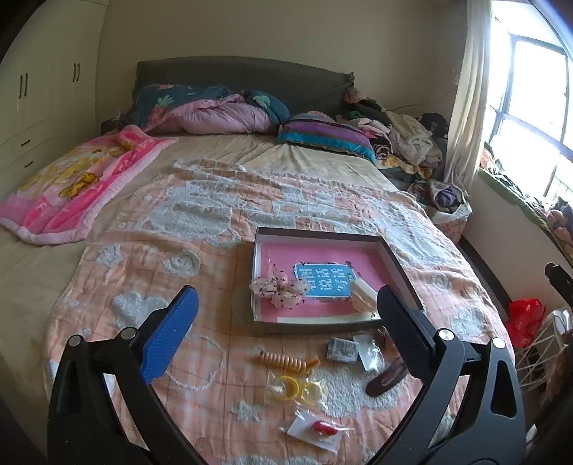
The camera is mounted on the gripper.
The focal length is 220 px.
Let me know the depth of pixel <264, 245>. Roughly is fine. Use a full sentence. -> From where the picture was taken, pixel <264, 245> is about 18 inches away.
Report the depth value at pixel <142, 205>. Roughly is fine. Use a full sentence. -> The depth of pixel <142, 205> is 20 inches.
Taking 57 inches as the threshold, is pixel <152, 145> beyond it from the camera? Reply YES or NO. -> NO
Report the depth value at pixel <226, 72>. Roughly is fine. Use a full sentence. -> The image puts pixel <226, 72> at a depth of 63 inches.
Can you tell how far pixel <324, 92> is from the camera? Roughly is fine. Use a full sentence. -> As far as I can tell, pixel <324, 92> is 70 inches from the camera.
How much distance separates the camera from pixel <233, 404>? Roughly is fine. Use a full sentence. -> From the lens, pixel <233, 404> is about 8 inches away.
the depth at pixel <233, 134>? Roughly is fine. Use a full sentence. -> The estimated depth of pixel <233, 134> from the camera is 49 inches.
